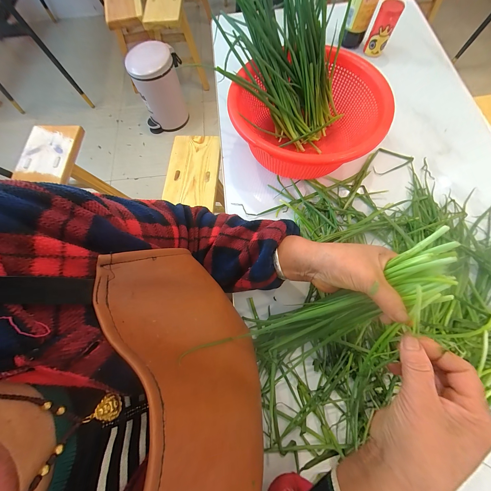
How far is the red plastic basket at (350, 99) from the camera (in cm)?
40.9
